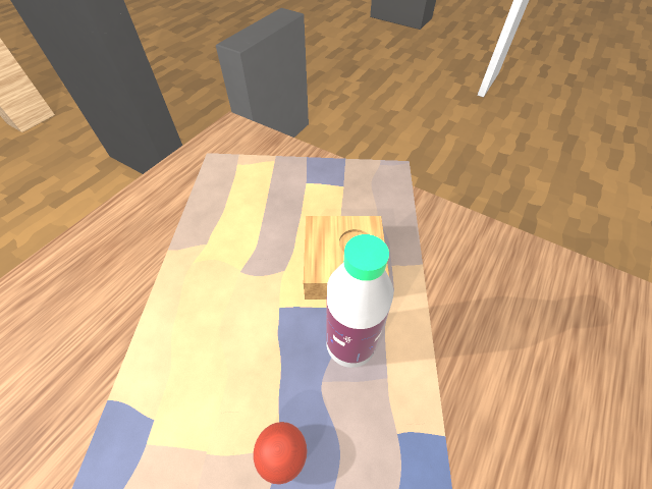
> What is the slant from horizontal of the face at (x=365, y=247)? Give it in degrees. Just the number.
0
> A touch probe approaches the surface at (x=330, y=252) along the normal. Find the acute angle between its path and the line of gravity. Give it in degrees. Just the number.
0
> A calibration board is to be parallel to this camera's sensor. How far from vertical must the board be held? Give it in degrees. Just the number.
54
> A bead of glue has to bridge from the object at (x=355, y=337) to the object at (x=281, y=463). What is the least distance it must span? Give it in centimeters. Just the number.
7
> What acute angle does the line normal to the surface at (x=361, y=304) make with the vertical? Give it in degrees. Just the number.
68
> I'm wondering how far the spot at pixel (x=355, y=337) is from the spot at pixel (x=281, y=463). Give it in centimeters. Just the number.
11
